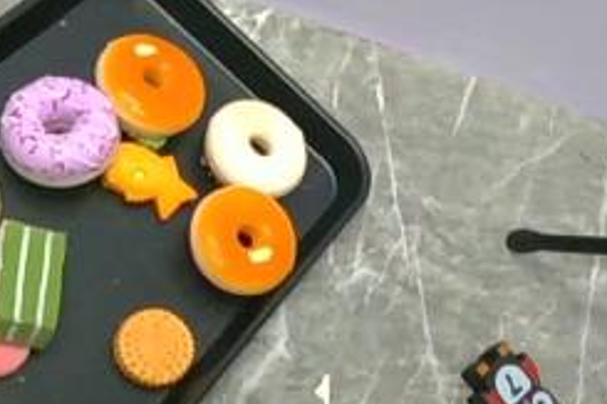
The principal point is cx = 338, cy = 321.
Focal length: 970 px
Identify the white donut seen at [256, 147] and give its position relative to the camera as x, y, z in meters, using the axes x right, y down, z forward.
[-0.054, -0.114, 0.641]
